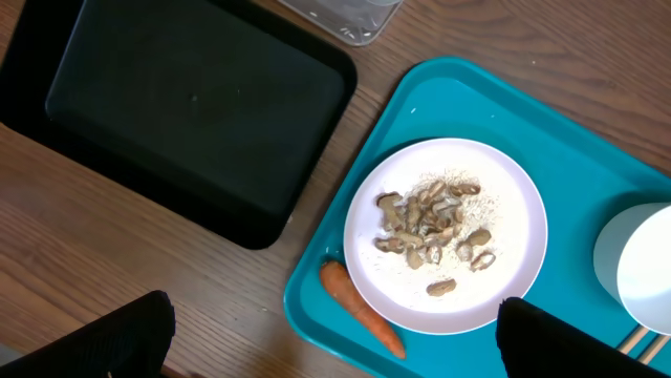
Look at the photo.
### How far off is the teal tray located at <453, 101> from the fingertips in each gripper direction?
That's 4.2 in right, 0.3 in up and 9.7 in forward.

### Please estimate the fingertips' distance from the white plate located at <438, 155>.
Around 9.6 in to the white plate located at <438, 155>.

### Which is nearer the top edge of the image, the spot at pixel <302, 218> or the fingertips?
The spot at pixel <302, 218> is closer to the top edge than the fingertips.

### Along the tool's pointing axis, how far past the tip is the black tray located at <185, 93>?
Around 10.0 in forward.

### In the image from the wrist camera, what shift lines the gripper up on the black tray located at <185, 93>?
Correction is 5.6 in left and 0.5 in up.

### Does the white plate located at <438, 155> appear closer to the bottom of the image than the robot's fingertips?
No.

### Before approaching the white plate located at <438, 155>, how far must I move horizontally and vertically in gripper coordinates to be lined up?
The in-plane displacement from the gripper axis to the white plate located at <438, 155> amounts to 3.7 in right and 1.5 in down.

